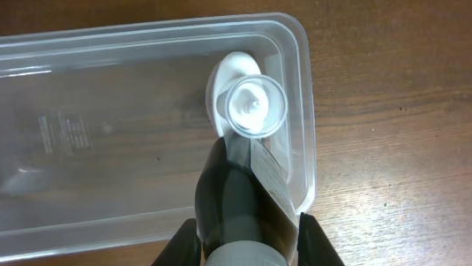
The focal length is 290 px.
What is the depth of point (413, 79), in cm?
28.9
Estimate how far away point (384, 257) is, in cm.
32.0
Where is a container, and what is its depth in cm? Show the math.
Pixel: (86, 136)
Endpoints: (118, 26), (139, 242)
Span in pixels = √((139 − 118)² + (242 − 26)²) = 217 px
Real span ≈ 21.0 cm
Depth = focal length × real span / span in pixels = 290 × 21.0 / 217 = 28.1 cm
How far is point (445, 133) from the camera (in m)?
0.30
